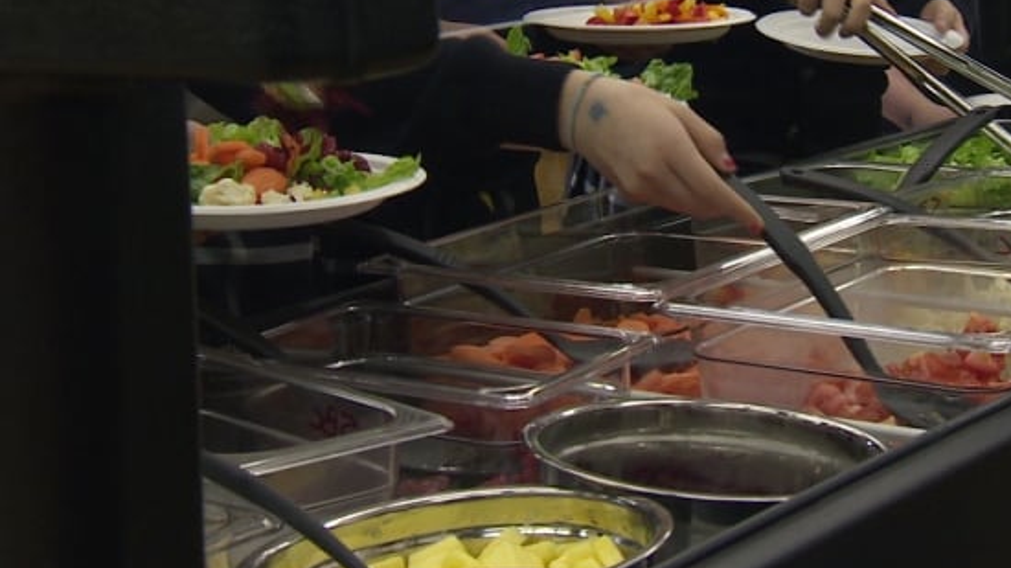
**What is the maximum extent of the metal bowl at pixel [693, 454] in m?**
0.19 m

**Is the metal bowl at pixel [693, 454] nearer the camera than the plate of salad at pixel [285, 177], or is it the reverse?**
the metal bowl

**Measure the straight-line distance from the plate of salad at pixel [285, 177] to the metal bowl at pixel [693, 454]. [m]**
0.63 m

